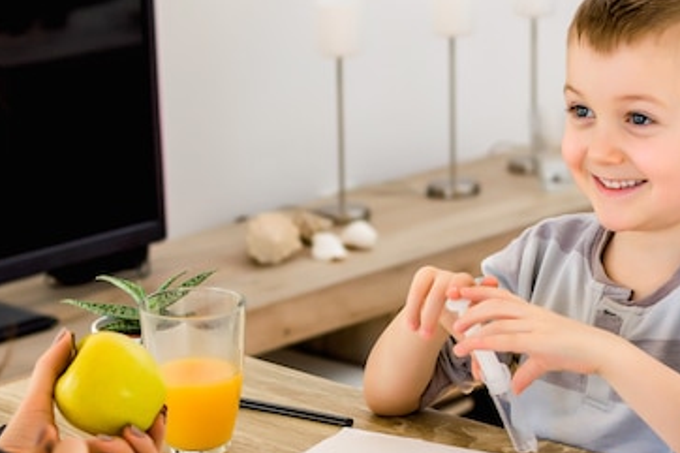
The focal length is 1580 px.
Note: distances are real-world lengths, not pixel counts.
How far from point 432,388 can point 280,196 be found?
172 centimetres

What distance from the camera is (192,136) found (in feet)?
9.87

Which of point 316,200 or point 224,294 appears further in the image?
point 316,200

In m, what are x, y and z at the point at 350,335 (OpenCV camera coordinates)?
(0.02, 0.21, 3.00)

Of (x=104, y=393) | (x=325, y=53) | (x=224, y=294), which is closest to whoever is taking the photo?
(x=104, y=393)

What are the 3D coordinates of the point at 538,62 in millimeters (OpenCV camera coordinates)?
(467, -385, 3722)

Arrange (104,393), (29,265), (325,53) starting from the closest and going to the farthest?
1. (104,393)
2. (29,265)
3. (325,53)

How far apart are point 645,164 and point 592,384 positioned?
0.21m

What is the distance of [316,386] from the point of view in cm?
158

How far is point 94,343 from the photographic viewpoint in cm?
123

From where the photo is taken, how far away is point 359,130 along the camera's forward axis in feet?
11.0

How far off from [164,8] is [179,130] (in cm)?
23

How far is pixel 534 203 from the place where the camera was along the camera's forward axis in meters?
3.11

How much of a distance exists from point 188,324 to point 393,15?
6.69ft

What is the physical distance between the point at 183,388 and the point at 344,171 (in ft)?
6.27

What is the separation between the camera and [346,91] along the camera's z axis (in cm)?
329

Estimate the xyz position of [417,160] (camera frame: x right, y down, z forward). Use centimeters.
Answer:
(17, -15, 349)

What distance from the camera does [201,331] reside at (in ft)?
4.57

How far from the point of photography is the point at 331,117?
10.7ft

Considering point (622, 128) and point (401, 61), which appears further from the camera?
point (401, 61)

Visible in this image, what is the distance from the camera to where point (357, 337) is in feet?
9.79

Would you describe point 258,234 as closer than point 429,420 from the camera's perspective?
No

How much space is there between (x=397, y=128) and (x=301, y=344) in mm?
573
